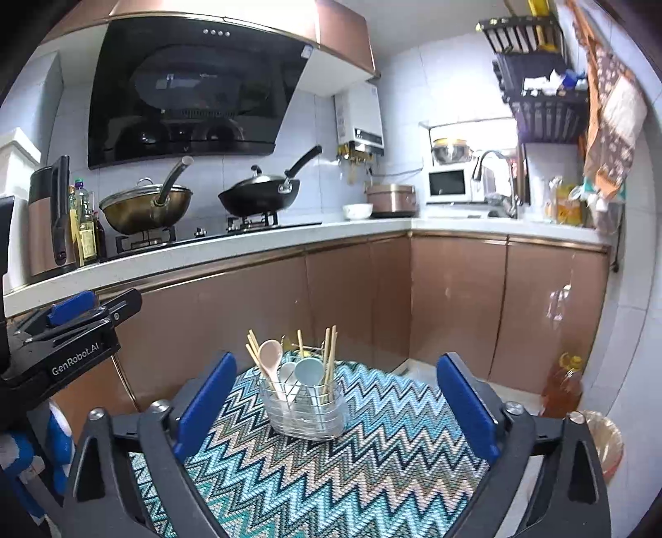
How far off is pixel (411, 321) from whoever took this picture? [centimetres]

Somewhere near 123.3 cm.

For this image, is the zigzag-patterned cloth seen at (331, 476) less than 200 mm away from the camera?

no

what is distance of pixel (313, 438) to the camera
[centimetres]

I'd say 38.0 cm.

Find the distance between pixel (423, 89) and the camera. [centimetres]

About 132.4 cm from the camera.

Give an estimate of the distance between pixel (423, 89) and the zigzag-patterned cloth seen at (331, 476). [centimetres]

It's about 201.6 cm.

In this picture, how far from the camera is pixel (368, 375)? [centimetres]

Around 57.0 cm.

